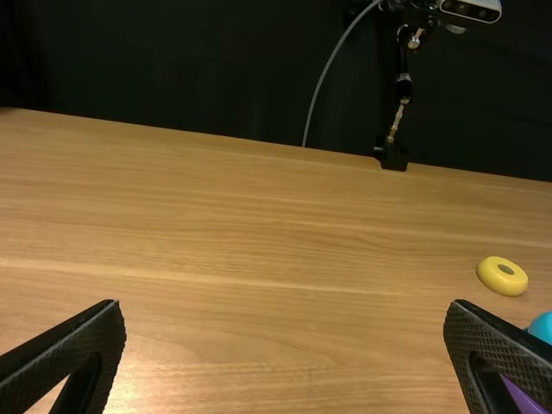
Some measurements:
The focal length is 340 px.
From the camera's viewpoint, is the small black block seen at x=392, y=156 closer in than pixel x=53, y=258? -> No
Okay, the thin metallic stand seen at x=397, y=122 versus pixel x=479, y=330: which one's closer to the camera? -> Pixel x=479, y=330
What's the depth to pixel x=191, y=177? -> 0.458 m
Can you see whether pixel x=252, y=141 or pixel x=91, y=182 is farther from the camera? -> Pixel x=252, y=141
